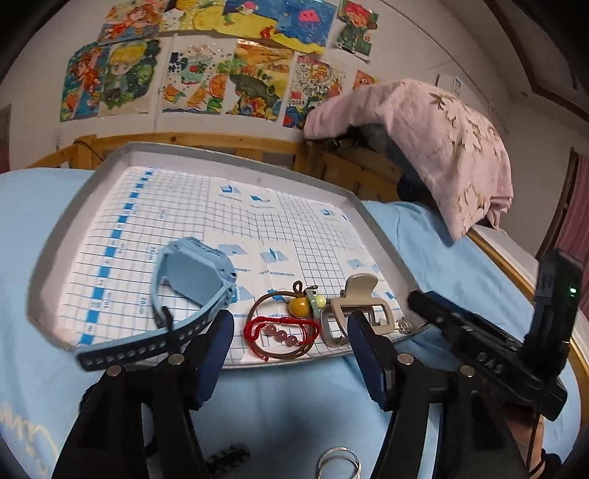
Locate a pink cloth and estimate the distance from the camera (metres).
(434, 147), 0.373 m

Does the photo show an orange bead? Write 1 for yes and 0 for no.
1

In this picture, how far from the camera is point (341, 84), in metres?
0.838 m

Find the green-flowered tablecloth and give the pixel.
I can't answer that: there isn't a green-flowered tablecloth in the photo.

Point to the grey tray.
(383, 235)

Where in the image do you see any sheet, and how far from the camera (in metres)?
(294, 405), 0.129 m

